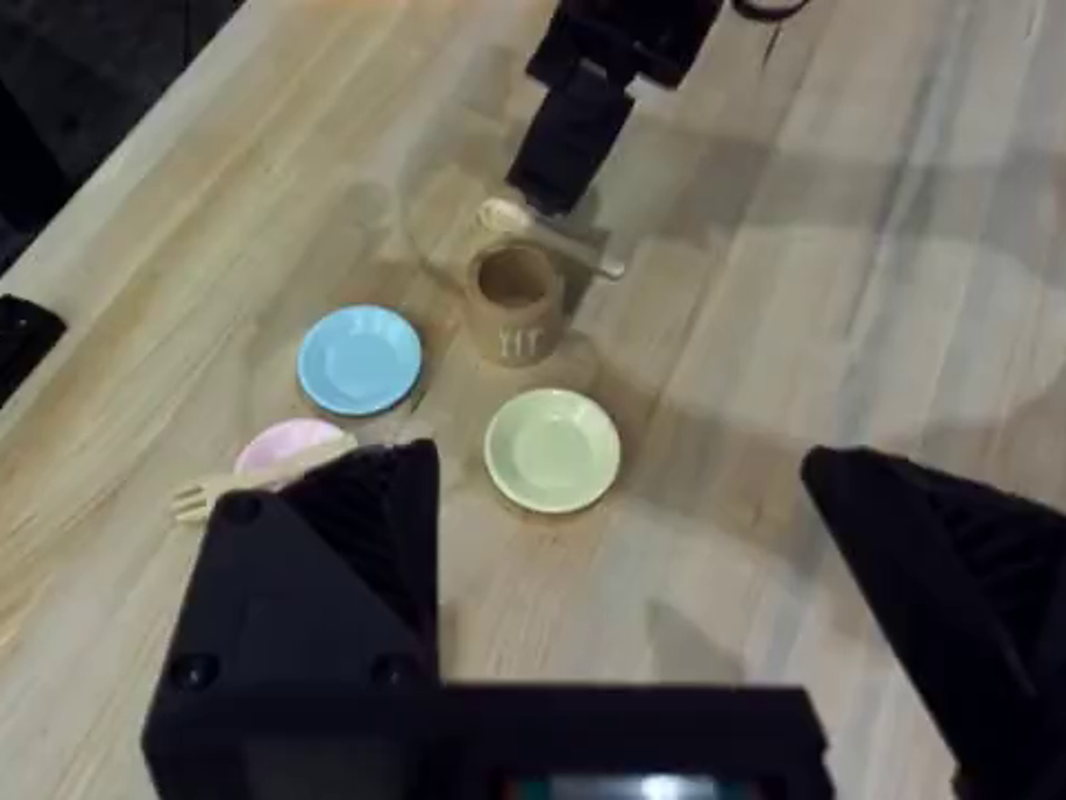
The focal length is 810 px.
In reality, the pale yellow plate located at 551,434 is 8.0 centimeters wide.
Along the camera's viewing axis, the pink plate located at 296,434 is 49.4 centimeters out.
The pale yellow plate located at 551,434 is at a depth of 48.9 centimeters.
